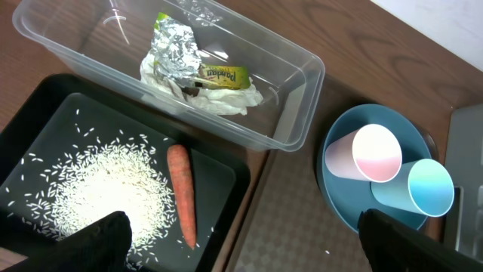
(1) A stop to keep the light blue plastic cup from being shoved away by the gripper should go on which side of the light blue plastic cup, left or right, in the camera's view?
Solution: Right.
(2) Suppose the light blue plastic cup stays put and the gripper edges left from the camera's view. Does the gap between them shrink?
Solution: No.
